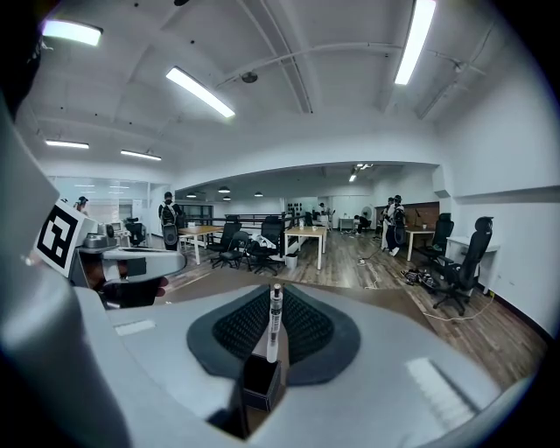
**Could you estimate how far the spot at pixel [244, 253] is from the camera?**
Approximately 8.0 feet.

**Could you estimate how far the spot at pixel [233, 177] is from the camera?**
Approximately 11.6 feet.

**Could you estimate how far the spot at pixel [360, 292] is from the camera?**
Approximately 2.0 feet.

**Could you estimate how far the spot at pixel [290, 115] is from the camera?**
Approximately 8.9 feet.

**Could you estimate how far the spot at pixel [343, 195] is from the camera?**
Approximately 17.1 feet.

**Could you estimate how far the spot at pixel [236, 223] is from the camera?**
Approximately 10.9 feet.

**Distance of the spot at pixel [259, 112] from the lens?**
Depth: 9.1 feet.

